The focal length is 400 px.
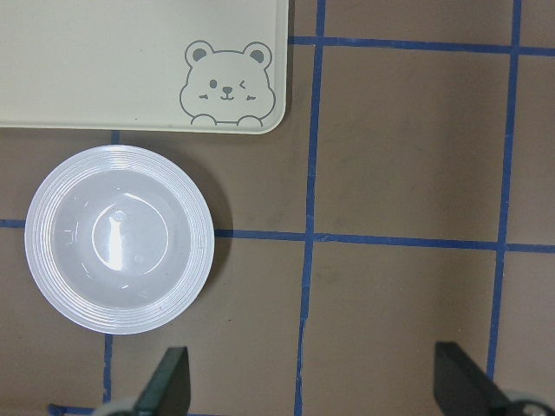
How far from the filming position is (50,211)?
1.559 ft

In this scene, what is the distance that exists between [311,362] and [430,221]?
0.230 m

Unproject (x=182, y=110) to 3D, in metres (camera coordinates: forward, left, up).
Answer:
(0.493, 0.118, 0.119)

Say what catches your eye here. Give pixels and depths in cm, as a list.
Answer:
- tray (105,61): 49.1 cm
- plate (119,237): 49.8 cm

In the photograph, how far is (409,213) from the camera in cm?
49.8

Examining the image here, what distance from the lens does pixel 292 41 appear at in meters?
0.490

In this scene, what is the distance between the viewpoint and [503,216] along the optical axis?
0.496 metres

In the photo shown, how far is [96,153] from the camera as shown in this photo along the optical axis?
1.530ft

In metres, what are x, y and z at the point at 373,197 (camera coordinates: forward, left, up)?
(0.498, -0.116, 0.013)

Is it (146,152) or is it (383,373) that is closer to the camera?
(146,152)

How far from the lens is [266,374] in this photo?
0.509 metres

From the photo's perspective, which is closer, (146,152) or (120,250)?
(146,152)

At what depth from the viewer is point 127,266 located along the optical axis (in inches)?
19.69

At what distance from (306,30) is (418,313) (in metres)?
0.374

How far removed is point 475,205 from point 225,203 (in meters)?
0.309

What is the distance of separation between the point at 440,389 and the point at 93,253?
1.495 ft

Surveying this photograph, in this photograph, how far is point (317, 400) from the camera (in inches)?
20.07
